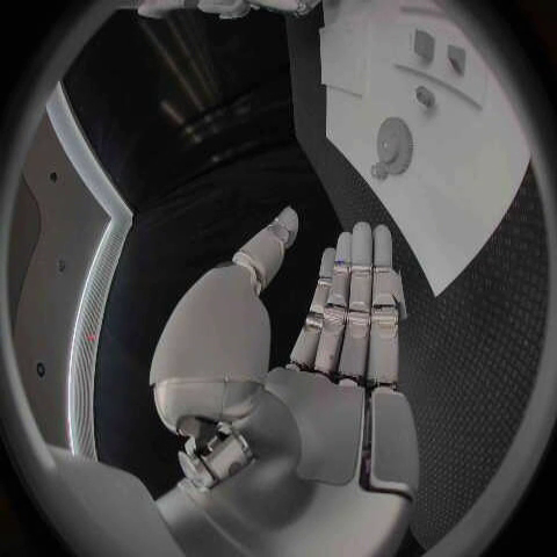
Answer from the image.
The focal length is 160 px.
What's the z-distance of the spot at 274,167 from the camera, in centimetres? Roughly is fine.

Roughly 108 cm.

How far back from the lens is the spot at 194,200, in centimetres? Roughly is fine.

106 cm or so.

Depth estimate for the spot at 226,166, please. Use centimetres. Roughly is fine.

Roughly 116 cm from the viewpoint.

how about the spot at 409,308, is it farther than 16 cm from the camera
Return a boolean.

True

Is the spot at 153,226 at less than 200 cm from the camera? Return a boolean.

True

